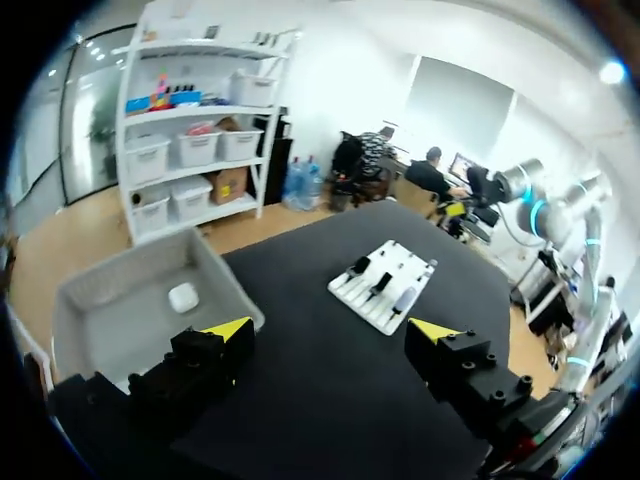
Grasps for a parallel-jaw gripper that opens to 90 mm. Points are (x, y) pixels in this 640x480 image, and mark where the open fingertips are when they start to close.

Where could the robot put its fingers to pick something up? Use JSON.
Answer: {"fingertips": [[167, 310], [200, 290]]}

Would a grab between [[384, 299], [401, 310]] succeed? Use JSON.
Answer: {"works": false, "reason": "finger_hits_object"}

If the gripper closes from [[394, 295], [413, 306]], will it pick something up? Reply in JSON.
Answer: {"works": true}

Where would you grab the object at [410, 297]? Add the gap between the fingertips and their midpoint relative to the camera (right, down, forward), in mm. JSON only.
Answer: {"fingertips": [[392, 297], [410, 310]], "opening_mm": 44, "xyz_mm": [138, 115, 376]}

